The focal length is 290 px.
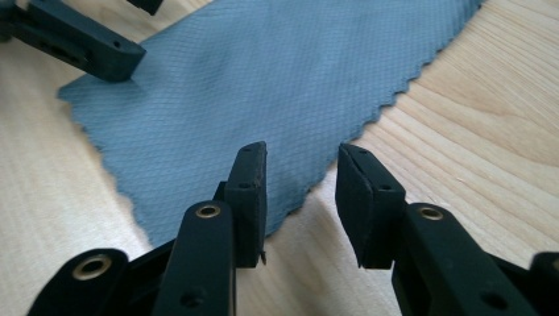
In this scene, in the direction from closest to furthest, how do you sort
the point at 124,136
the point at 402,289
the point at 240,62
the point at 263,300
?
the point at 402,289, the point at 263,300, the point at 124,136, the point at 240,62

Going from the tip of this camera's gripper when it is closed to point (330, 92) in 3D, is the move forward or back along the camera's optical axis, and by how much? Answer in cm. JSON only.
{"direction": "forward", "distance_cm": 3.4}

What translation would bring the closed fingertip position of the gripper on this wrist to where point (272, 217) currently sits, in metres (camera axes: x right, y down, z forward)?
(-0.012, 0.018, 0.003)

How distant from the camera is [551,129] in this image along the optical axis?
13.9 centimetres

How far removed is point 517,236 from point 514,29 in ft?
0.436

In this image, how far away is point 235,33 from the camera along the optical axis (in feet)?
0.548

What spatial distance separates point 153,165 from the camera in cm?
12.7

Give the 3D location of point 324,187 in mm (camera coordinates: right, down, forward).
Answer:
(20, 13, 123)

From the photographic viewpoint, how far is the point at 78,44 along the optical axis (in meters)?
0.115

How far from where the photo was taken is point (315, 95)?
14.6 centimetres

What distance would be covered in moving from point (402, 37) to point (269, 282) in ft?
0.501

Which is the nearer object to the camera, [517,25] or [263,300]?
[263,300]

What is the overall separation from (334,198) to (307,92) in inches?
2.25

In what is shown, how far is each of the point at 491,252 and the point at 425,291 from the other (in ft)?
0.240

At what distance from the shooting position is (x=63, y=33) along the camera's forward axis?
11.1 centimetres

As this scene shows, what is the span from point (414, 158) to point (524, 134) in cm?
5.8

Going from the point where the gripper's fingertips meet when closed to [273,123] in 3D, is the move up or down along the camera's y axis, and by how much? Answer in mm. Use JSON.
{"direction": "up", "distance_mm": 23}

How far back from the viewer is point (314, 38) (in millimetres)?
166

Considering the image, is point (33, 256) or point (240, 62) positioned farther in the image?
point (240, 62)

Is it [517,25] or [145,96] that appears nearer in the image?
[145,96]

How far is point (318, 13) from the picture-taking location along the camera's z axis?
0.176 meters

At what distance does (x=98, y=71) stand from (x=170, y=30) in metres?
0.054

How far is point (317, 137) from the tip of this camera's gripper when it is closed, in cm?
2.9

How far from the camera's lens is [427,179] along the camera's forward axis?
0.410ft

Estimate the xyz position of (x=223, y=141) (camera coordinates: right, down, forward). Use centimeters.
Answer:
(-2.6, -0.8, 13.3)

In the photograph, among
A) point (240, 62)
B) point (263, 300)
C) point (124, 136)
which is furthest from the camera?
point (240, 62)

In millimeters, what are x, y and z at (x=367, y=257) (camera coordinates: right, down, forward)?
(23, 26, 75)
